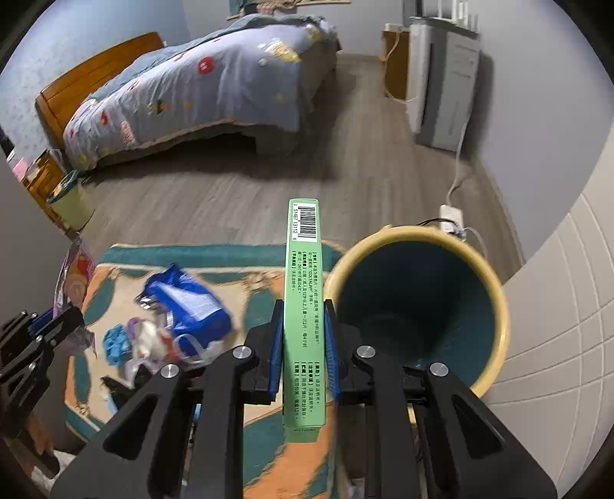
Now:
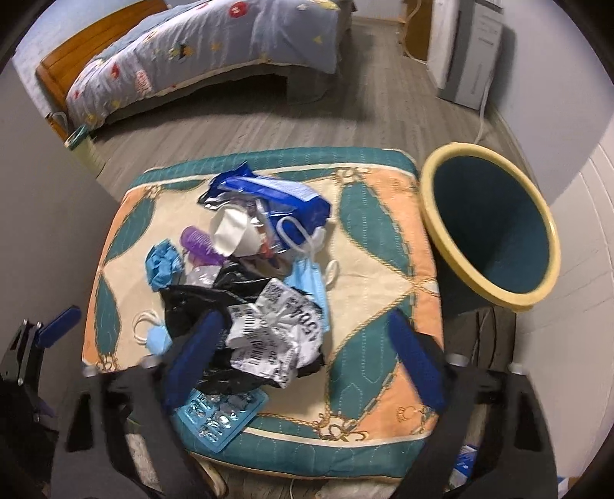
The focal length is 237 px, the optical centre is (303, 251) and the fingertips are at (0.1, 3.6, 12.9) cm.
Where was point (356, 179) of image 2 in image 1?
[263, 285]
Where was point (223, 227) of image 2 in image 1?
[143, 334]
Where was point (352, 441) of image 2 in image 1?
out of view
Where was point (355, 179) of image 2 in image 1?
[262, 285]
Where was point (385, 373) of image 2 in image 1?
[265, 462]
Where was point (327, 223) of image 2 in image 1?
[232, 329]
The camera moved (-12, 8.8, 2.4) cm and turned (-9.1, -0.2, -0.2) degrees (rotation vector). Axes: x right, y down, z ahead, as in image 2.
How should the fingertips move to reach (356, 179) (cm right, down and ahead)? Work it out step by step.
In image 1: (263, 285)
Lens distortion: small
With the camera's turn undone = (263, 285) rotated by (9.1, 0.2, 0.2) degrees = (264, 247)
Shift in x = 264 - 356 = -92 px
Pixels from centre = 264 - 303 = -39 px
Depth = (focal length · move right - pixels from centre · move ahead) / shift = (237 · (-12) - (-39) · 2.4) / (-92) = (-2844 - (-93.6)) / (-92) = -2750.4 / (-92) = 29.9 cm
Right of the camera ≈ 7.0 cm
Down from the camera ≈ -9.6 cm
From the fingertips = (right, down, depth) - fingertips = (7.0, -9.6, 29.9) - (0.1, 3.6, 12.9) = (6.9, -13.2, 17.0) cm
Would closing now pinch that exact spot? no
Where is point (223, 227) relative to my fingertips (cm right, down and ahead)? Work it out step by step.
In image 1: (143, 334)
Lens distortion: too large to triangulate
Estimated depth ≈ 22.1 cm
Right of the camera ≈ -7.9 cm
Down from the camera ≈ -2.4 cm
From the fingertips = (right, down, depth) - fingertips = (-7.9, -2.4, 22.1) - (0.1, 3.6, 12.9) = (-8.0, -6.0, 9.2) cm
Would closing now pinch that exact spot? no
